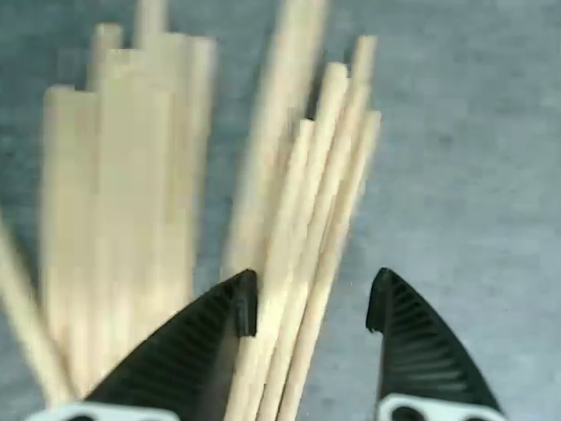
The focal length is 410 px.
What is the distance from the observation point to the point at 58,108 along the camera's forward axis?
0.117m

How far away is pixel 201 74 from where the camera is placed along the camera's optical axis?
0.118m

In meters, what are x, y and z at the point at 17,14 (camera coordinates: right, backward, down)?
(-0.071, -0.111, -0.053)

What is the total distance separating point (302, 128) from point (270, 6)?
3.5cm

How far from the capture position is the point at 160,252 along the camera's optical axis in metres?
0.125

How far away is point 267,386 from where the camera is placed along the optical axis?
5.33 inches

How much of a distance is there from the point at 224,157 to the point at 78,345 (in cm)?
7.4

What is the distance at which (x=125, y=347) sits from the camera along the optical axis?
129 millimetres

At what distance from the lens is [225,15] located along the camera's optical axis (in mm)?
116

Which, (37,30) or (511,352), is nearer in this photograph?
(37,30)

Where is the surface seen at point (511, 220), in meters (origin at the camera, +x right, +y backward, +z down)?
(0.076, -0.135, 0.003)

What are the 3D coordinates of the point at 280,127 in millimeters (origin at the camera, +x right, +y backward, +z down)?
(0, -123, -25)

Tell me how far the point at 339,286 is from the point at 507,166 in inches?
2.62

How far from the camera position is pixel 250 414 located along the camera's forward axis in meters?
0.136

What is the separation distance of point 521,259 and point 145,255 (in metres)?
0.123

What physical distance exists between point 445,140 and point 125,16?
101 mm

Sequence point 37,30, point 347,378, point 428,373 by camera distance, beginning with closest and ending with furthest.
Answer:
point 428,373 < point 37,30 < point 347,378

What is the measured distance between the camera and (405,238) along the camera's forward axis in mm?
132

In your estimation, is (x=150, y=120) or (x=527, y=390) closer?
(x=150, y=120)

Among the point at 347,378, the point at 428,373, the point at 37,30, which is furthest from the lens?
the point at 347,378

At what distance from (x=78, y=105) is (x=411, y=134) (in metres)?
0.098

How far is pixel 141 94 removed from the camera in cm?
11.7
